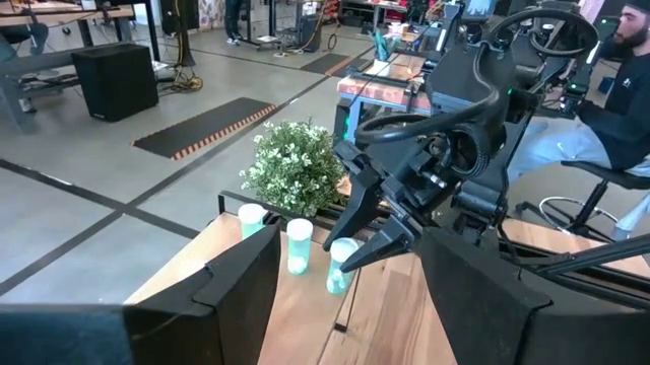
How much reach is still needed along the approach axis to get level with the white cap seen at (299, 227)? 21.4cm
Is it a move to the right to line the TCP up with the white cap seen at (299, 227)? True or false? false
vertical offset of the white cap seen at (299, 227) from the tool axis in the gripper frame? 10.5cm down
